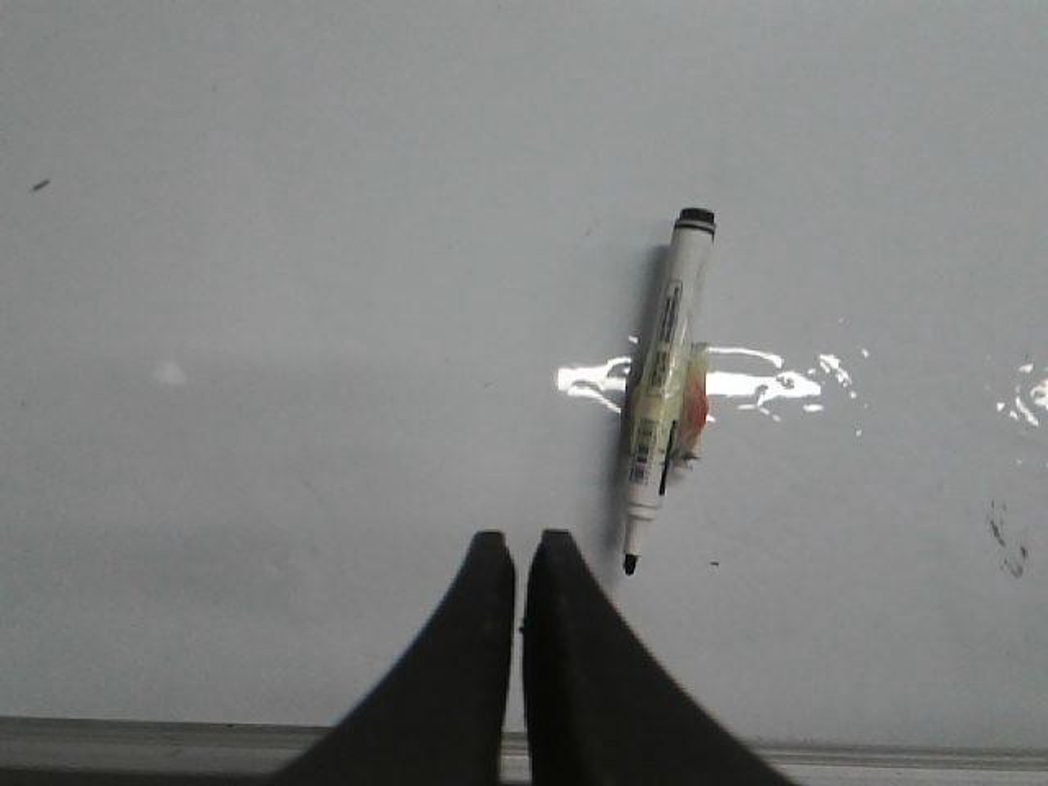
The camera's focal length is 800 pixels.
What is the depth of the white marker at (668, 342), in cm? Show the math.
True size ≈ 13.3 cm
Endpoints: (624, 563), (695, 208)
Size in the image = √((695 − 624)² + (563 − 208)²) = 362 px
Distance from the camera = focal length × true size ÷ size in the image = 800 × 13.3 ÷ 362 = 29.4 cm
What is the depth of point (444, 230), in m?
0.316
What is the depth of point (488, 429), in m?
0.314
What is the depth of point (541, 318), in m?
0.315
